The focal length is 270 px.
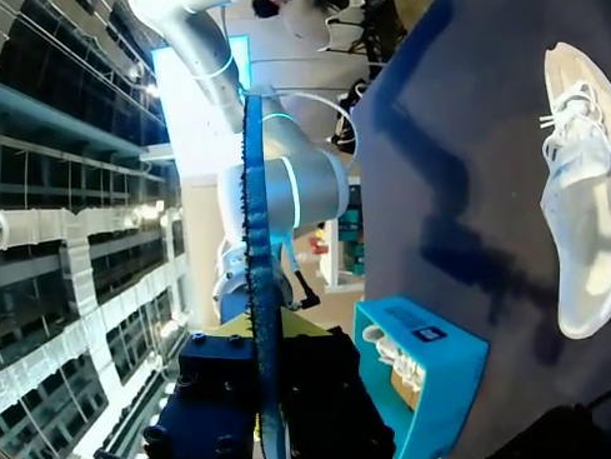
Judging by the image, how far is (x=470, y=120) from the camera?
1.213 feet

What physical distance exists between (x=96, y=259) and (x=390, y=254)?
19.456 ft

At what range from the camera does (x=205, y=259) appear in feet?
7.861

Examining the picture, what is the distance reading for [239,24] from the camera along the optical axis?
1.681 meters

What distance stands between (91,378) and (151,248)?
403.2cm

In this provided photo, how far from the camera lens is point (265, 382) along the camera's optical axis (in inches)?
2.92

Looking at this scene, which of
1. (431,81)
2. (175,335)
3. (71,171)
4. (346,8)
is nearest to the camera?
(431,81)

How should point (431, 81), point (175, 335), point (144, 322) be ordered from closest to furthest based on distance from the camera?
point (431, 81), point (144, 322), point (175, 335)

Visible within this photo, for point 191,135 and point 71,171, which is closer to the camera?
point 191,135

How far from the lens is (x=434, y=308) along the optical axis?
0.530m

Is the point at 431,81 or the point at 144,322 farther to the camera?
the point at 144,322

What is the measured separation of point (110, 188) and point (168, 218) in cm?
213.6

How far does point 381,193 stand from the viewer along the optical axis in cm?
80.0

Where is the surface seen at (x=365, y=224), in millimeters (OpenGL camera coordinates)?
(223, 16, -964)

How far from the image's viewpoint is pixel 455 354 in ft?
1.127

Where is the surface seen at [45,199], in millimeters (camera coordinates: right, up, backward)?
(-4760, 438, -3082)

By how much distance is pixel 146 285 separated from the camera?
5.556 meters

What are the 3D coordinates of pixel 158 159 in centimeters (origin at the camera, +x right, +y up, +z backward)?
(-387.1, 182.3, -602.8)

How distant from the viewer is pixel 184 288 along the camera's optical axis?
22.767 feet

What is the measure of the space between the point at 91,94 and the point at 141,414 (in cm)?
759.1

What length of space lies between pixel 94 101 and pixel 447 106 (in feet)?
21.187

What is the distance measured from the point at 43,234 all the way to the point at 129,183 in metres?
3.118
